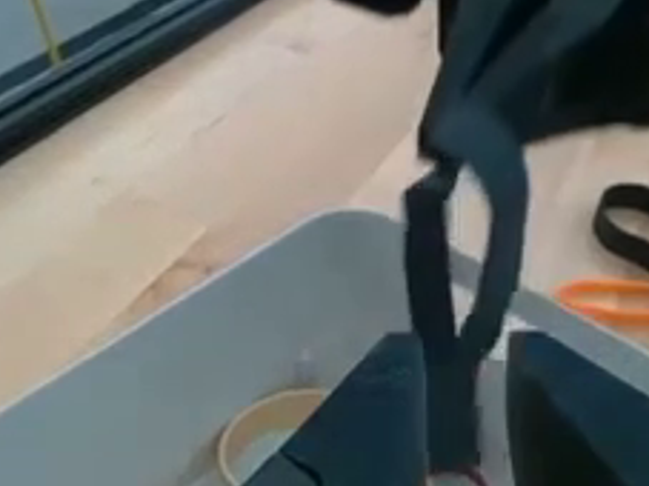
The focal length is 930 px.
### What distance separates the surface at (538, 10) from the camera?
0.253 meters

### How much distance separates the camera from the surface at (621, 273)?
0.442 meters

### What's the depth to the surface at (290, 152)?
0.497 meters

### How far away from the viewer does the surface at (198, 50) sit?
0.582 meters

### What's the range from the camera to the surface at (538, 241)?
0.455 meters

